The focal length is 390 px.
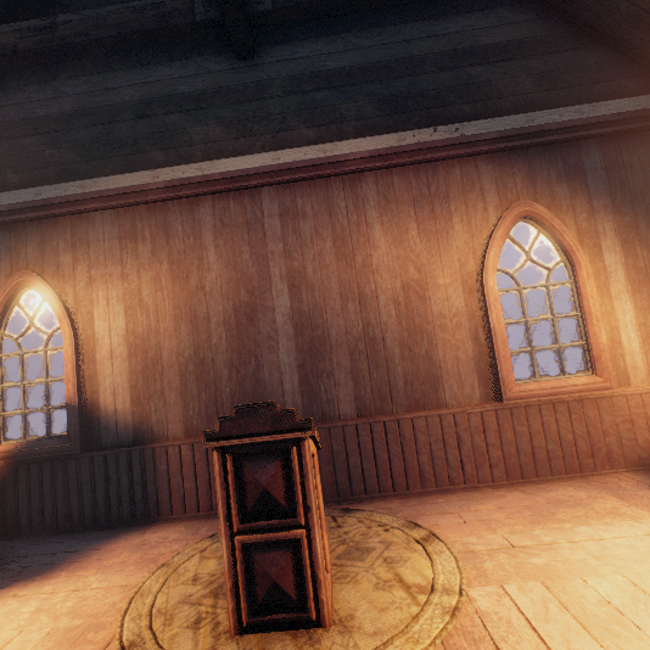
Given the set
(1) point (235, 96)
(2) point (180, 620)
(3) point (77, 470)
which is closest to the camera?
(2) point (180, 620)

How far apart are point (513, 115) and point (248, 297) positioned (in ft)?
12.4

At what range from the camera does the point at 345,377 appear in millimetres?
4494

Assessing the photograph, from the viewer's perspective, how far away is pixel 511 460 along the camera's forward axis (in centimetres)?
434

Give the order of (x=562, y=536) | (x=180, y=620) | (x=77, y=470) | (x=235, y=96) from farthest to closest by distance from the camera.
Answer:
(x=235, y=96)
(x=77, y=470)
(x=562, y=536)
(x=180, y=620)

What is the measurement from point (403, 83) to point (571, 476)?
195 inches

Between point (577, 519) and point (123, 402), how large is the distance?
15.3 ft

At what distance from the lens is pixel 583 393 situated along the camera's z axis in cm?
435

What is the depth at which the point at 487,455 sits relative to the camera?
4350 mm

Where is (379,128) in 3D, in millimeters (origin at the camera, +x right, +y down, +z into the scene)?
(655, -2421, 4810)

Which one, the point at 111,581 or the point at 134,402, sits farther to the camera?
the point at 134,402

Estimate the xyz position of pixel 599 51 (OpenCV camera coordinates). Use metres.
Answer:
(3.31, -3.31, 4.85)

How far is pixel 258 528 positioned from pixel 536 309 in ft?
139

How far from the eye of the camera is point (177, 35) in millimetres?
4508

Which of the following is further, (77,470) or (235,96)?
(235,96)

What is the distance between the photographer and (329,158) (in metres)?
4.64

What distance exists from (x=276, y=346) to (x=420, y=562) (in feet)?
8.38

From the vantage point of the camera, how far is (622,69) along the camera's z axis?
4.82 meters

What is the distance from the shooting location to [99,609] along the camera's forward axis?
107 inches

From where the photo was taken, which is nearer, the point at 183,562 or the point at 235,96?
the point at 183,562

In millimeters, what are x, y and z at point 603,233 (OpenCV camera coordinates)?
(3168, -1053, 4599)

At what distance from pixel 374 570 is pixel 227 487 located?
132cm

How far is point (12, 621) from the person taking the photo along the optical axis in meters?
2.68
